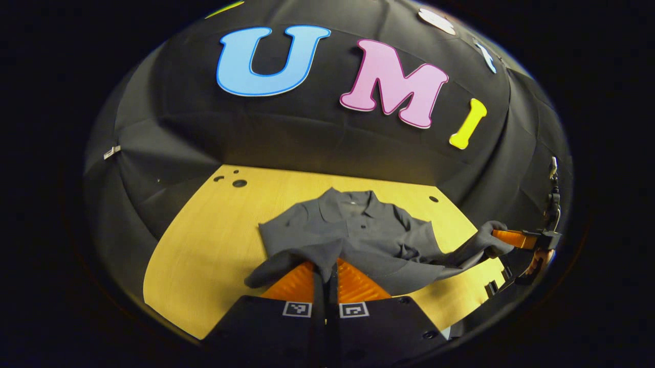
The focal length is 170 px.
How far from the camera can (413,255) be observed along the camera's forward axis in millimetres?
323

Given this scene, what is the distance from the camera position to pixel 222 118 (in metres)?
0.429

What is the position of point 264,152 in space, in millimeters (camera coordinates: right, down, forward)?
(-240, -153, 578)

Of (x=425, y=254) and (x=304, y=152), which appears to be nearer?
(x=425, y=254)

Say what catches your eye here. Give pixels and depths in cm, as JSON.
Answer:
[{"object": "gray polo shirt", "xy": [358, 230], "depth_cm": 42.2}, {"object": "yellow table", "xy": [214, 240], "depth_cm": 30.5}]

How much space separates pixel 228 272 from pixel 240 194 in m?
0.304

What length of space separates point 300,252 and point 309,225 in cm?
27.9

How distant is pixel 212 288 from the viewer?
197 mm

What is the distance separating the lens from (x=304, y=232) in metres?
0.374

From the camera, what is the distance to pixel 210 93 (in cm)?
34.4

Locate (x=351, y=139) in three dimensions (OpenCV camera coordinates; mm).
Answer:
(87, -196, 555)

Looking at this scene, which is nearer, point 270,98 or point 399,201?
point 270,98

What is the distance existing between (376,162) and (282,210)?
1.394 ft

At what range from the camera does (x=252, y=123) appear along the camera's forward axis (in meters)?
0.472

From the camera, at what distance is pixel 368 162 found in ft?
2.103

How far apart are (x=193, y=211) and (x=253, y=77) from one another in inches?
19.06

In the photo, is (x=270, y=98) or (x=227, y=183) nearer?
(x=270, y=98)

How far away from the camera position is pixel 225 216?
382 millimetres
